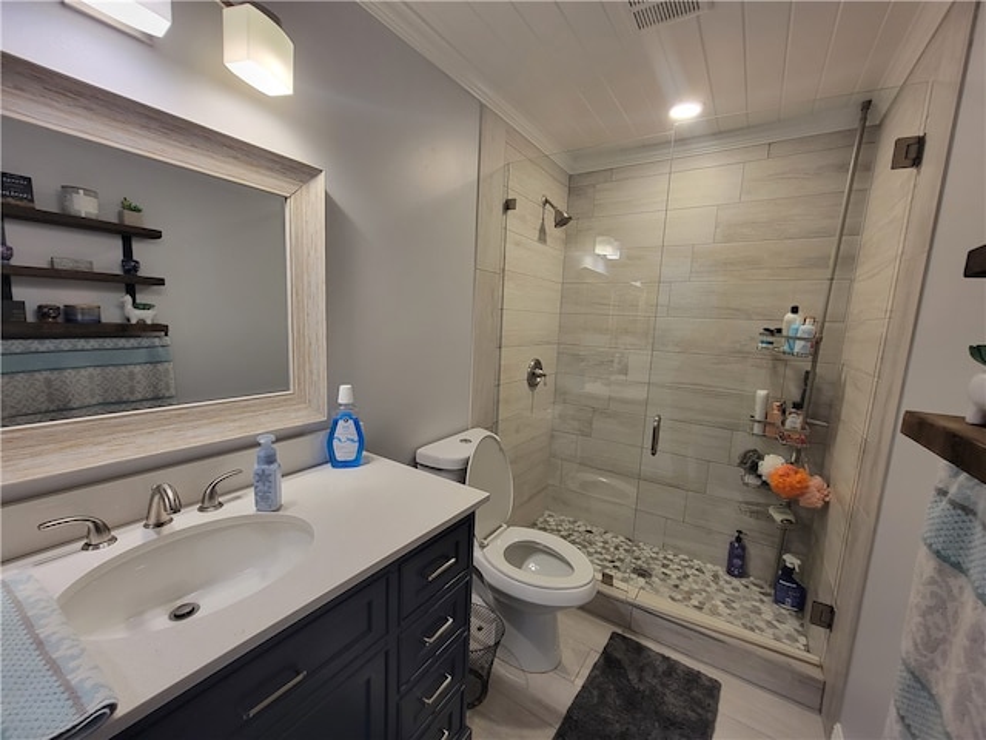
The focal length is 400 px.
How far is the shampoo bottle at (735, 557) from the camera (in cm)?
222.5
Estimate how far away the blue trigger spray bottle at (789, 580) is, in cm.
200.4
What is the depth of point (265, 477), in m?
0.979
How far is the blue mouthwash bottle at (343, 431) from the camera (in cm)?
125.0
